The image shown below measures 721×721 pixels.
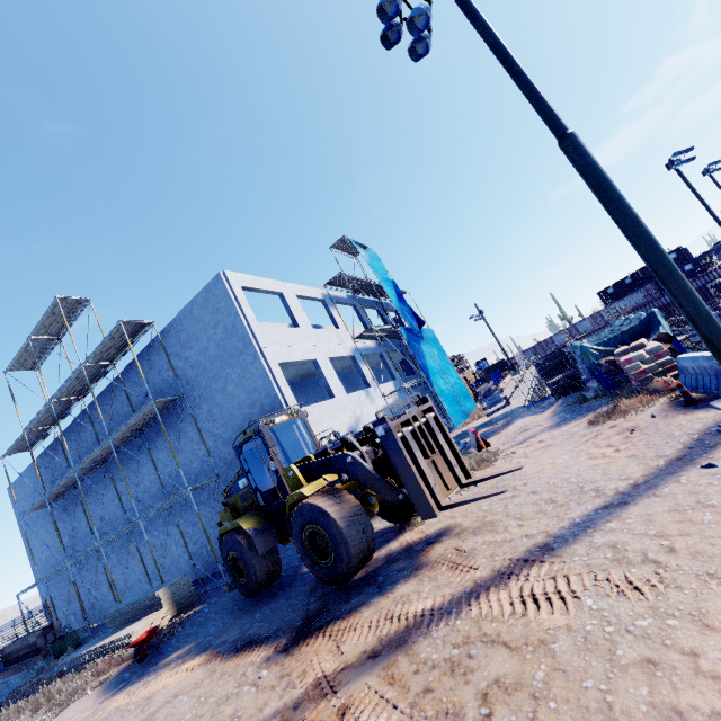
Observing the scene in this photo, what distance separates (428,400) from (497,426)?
10391mm

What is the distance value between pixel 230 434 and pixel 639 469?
14668 millimetres

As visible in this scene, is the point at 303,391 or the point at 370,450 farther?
the point at 303,391

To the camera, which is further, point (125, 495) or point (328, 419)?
point (125, 495)

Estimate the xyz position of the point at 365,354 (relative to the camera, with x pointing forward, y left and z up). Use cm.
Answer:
(2317, -33, 40)

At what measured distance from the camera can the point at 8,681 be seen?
696 inches

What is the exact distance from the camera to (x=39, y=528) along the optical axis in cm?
2569

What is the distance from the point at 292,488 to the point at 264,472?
2.48 metres

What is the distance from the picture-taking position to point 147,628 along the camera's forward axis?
11.7m

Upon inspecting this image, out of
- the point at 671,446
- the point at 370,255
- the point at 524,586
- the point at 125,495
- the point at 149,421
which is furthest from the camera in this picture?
the point at 370,255

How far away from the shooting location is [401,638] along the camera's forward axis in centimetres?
486

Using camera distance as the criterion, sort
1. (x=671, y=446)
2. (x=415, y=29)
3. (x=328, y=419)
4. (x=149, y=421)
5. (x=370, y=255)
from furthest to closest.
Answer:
(x=370, y=255) → (x=149, y=421) → (x=328, y=419) → (x=415, y=29) → (x=671, y=446)

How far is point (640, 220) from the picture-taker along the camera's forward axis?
6410mm

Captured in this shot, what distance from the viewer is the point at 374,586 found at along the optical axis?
22.9 feet

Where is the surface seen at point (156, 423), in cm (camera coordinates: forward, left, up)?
(1770, 1004, -307)

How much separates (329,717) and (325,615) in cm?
280

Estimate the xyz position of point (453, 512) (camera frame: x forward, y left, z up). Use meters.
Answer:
(8.76, -2.26, -3.68)

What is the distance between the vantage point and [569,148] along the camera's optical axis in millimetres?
6809

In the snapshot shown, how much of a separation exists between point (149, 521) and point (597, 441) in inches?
794

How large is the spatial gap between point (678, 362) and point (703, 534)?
5922mm

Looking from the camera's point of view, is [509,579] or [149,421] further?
[149,421]

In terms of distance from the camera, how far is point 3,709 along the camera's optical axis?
38.1 ft

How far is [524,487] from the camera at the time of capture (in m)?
8.02
